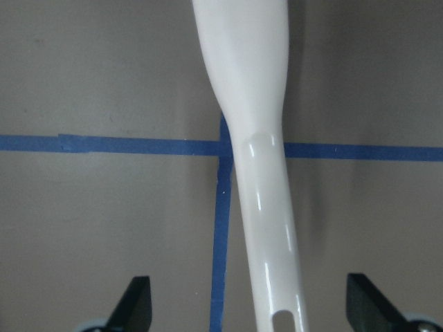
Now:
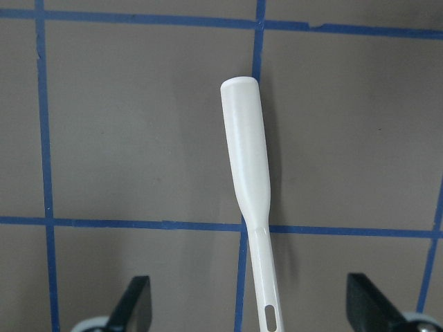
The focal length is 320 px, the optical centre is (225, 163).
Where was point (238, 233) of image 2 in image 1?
[215, 159]
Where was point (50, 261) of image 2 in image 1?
out of view
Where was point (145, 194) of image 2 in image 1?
[15, 77]
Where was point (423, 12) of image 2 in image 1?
out of view
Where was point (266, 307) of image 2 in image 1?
[274, 315]
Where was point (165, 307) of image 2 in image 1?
[85, 294]
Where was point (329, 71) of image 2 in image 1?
out of view
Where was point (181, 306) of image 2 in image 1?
[115, 292]
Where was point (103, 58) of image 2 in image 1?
out of view
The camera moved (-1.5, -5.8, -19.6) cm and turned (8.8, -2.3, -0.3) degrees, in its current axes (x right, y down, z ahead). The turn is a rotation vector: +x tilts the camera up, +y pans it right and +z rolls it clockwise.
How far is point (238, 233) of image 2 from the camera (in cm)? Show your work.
In image 1: (215, 159)
Lens distortion: small
With the camera's turn undone = (215, 159) rotated by (-8.8, 2.3, 0.3) degrees = (228, 208)
Parallax in y = 208 - 233 = -25 px
Pixels from centre = 208 - 163 = 45 px
Depth = (focal length * move down - pixels from centre * move ahead) / parallax = (320 * (-5.8) - 45 * (-19.6)) / (-25) = (-1856 - (-882)) / (-25) = -974 / (-25) = 39.0 cm
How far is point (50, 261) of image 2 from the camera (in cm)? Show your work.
In image 1: out of view, so can't triangulate
Depth ~ 39.8 cm
